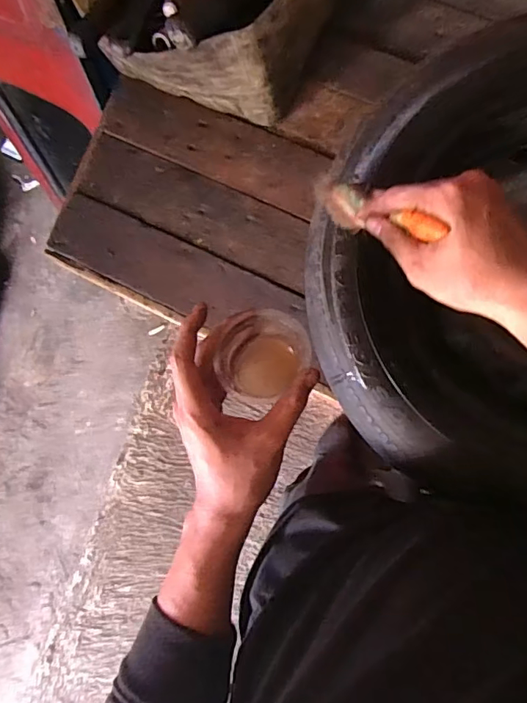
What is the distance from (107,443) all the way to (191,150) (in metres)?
1.01

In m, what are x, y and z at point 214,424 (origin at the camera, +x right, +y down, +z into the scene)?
(-0.034, 0.051, 0.361)

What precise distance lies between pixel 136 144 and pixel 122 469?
2.929ft

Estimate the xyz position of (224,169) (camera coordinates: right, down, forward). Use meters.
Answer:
(-0.056, -0.260, 0.737)

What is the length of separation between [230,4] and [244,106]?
0.392 ft

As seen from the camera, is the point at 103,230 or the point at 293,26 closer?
the point at 293,26

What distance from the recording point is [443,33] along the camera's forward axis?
0.72m

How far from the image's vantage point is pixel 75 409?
1.54 metres

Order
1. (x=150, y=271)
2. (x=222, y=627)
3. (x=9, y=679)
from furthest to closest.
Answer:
(x=9, y=679) > (x=150, y=271) > (x=222, y=627)

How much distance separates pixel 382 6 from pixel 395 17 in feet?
0.09

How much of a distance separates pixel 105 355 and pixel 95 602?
26.46 inches

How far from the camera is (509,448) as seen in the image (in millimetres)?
510

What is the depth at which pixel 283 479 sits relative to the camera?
4.367 ft

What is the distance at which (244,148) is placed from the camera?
728 millimetres

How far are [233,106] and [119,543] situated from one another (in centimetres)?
113.7

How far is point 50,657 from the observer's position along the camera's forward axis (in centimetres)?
135.9

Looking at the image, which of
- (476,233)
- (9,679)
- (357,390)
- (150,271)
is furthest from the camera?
(9,679)

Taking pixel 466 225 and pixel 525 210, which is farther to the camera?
pixel 525 210

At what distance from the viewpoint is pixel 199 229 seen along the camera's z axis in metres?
0.74

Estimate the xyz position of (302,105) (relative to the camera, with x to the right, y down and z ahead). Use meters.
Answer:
(0.056, -0.352, 0.737)

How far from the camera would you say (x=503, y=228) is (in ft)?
1.14

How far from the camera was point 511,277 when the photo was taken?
339mm

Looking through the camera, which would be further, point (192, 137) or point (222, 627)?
point (192, 137)
